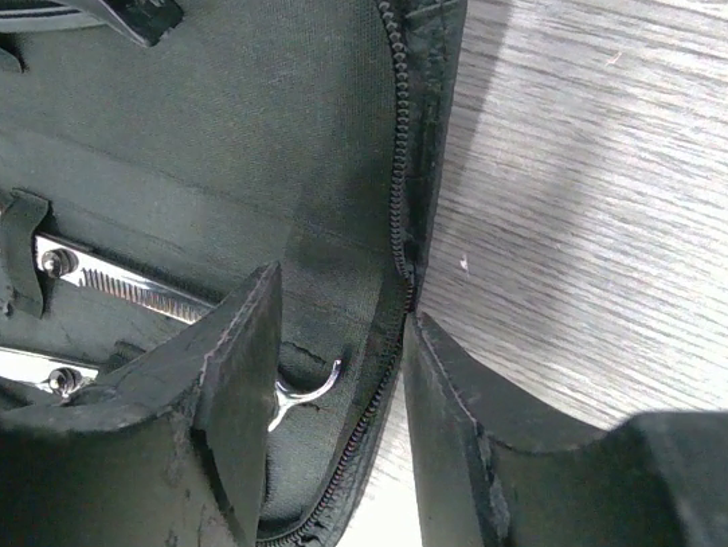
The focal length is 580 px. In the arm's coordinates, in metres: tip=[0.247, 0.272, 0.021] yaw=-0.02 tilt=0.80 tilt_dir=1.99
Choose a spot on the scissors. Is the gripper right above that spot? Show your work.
Scissors: pixel (67, 262)
Spot straight below the gripper: (341, 321)
Error right in the picture ≈ -0.092 m
Error up in the picture ≈ 0.008 m
Picture right, in the arm's axes = (cos(yaw), sin(yaw)) = (cos(-0.02), sin(-0.02)) = (1.000, -0.020)
Picture up, in the arm's axes = (-sin(yaw), cos(yaw)) = (0.020, 1.000)
Move = error right · picture right + error up · picture up = -0.092 · (1.000, -0.020) + 0.008 · (0.020, 1.000) = (-0.092, 0.010) m
New position = tip + move = (0.247, 0.272) + (-0.092, 0.010) = (0.155, 0.282) m
Distance to move = √((-0.092)² + 0.010²) = 0.093 m
Lined up (within 0.02 m)? 0.093 ≥ 0.02, so no
